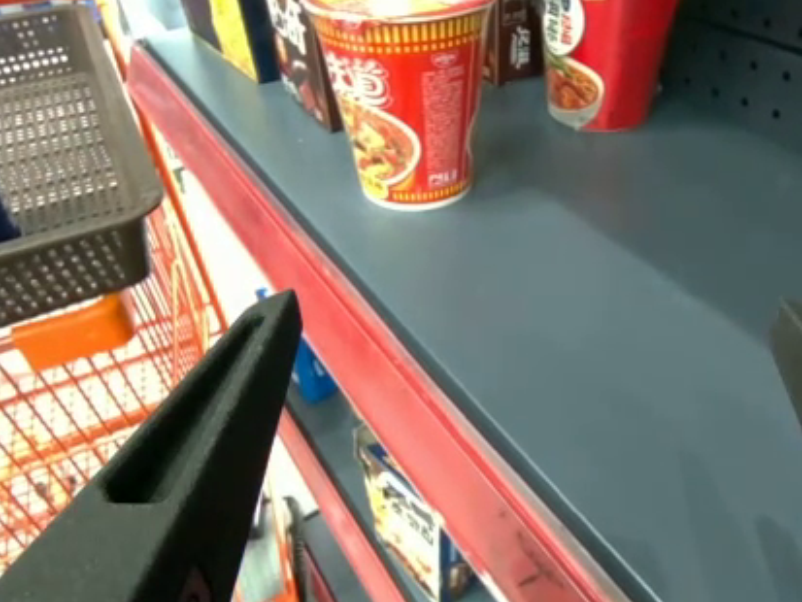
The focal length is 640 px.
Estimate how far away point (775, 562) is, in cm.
22.6
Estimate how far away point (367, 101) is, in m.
0.33
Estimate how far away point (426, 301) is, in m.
0.32
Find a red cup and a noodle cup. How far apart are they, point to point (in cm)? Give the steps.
Red cup: at (602, 20), depth ≈ 39.4 cm
Noodle cup: at (401, 32), depth ≈ 30.1 cm
Gap in the image plane ≈ 12.3 cm
Depth gap = 39.4 - 30.1 = 9.3 cm
Straight-line distance = sqrt(gap in the image plane^2 + depth gap^2) = sqrt(12.3^2 + 9.3^2) = 15.4 cm
